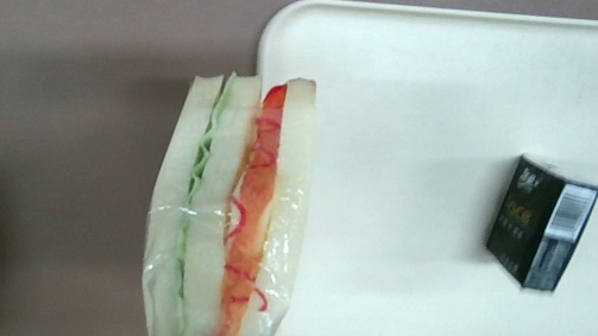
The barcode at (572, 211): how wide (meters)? 0.019
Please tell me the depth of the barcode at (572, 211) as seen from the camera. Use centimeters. 26.1
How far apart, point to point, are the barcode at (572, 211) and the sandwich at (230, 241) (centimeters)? 22.8
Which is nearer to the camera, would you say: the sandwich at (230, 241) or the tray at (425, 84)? sandwich
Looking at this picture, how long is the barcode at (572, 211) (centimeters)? 3.3
